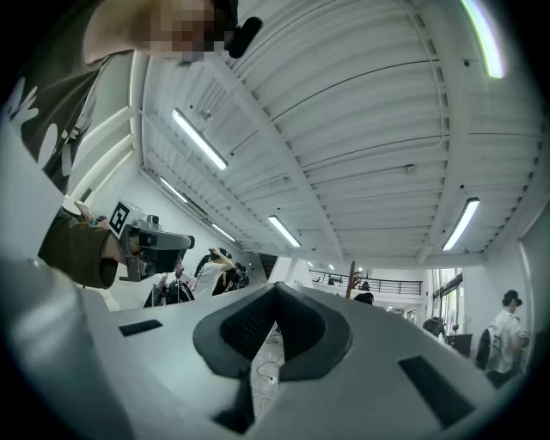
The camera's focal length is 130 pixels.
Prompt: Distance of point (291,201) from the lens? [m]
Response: 2.475

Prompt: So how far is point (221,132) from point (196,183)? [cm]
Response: 225.4

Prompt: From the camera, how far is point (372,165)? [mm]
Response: 1294

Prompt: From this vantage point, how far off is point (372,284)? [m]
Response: 5.892

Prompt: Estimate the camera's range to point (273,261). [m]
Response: 5.070

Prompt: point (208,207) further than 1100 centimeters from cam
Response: No.

